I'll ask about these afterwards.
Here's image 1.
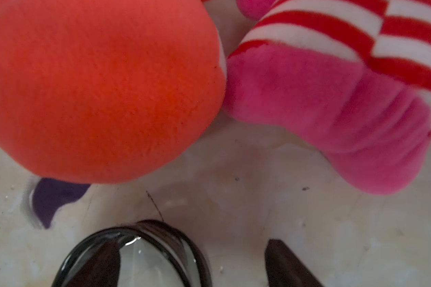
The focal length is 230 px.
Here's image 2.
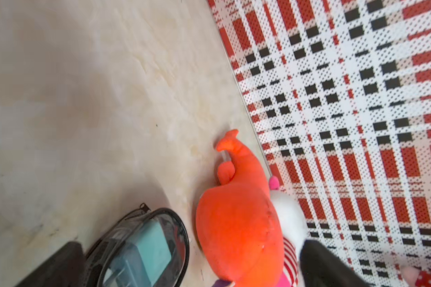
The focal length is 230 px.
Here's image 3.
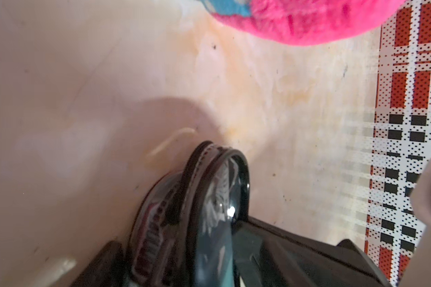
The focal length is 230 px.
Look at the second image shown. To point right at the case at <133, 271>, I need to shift 45 mm to the left and 92 mm down.
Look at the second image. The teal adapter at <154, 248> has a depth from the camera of 203 mm.
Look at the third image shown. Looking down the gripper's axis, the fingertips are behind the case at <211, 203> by 9 mm.
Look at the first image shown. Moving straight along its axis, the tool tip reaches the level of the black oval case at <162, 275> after 21 mm.
